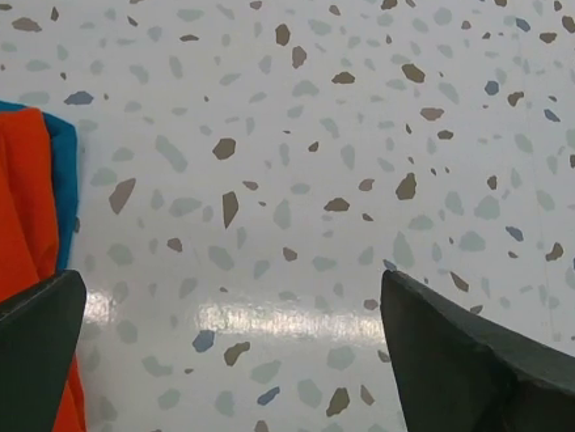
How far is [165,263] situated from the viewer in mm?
334

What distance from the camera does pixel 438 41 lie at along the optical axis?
0.438m

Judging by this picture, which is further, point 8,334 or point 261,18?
point 261,18

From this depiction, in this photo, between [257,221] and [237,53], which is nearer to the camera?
[257,221]

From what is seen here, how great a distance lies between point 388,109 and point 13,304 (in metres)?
0.344

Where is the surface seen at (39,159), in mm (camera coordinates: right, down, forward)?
(-152, -35, 302)

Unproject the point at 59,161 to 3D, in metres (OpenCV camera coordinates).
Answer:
(-0.146, -0.035, 0.318)

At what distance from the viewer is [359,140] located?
393mm

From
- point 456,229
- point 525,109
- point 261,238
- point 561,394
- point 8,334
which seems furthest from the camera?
point 525,109

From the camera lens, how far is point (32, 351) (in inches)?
4.40

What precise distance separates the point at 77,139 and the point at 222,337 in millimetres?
167

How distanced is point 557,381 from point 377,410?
0.925 ft

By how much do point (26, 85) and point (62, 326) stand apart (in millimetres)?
279

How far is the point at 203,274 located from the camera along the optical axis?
33.8cm

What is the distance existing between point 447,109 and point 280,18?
15.4 cm

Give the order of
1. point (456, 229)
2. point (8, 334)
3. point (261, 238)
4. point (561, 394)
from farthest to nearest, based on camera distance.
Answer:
point (456, 229) > point (261, 238) > point (8, 334) > point (561, 394)

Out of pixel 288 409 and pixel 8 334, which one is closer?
pixel 8 334

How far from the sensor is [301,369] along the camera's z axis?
0.334 m

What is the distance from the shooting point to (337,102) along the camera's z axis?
0.399 metres

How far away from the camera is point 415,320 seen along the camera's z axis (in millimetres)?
121

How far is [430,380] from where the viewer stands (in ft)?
0.368

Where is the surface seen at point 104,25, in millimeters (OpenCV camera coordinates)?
(-139, -144, 374)

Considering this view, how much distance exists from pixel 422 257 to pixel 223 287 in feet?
0.480
